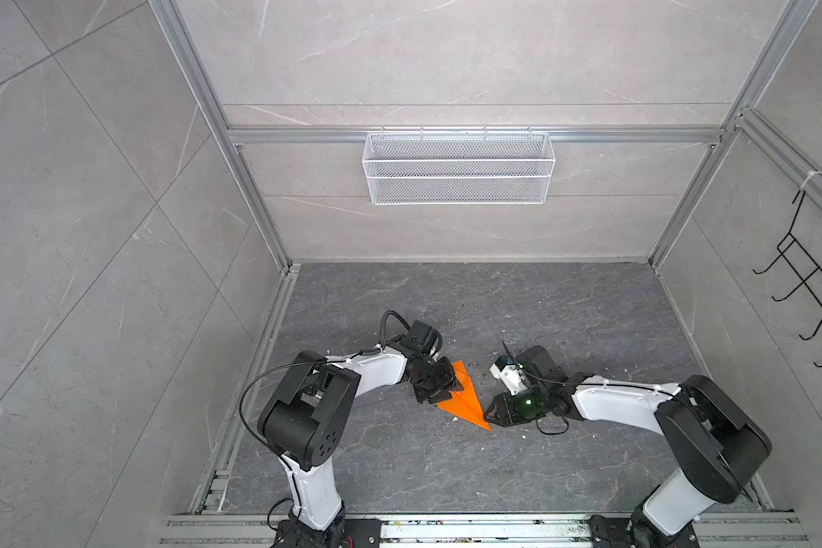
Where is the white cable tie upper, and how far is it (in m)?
(811, 173), 0.715 m
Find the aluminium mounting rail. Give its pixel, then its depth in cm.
(183, 539), 75.8 cm
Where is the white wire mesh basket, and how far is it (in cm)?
(413, 174), 95.9 cm
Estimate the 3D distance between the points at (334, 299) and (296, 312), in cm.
11.2
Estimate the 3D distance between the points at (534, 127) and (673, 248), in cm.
62.0
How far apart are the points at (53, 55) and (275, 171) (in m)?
0.487
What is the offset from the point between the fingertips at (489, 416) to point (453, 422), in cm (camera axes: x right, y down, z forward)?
-8.2, 1.9, 1.3
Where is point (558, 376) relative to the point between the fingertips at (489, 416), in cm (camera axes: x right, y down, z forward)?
12.0, -12.2, -14.6
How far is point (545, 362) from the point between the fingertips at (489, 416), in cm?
22.9
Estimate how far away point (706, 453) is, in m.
0.457
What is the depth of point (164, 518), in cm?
76.5
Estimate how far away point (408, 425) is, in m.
0.898
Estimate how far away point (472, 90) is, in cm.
87.3
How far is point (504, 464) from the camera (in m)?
0.845
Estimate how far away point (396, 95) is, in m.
0.879
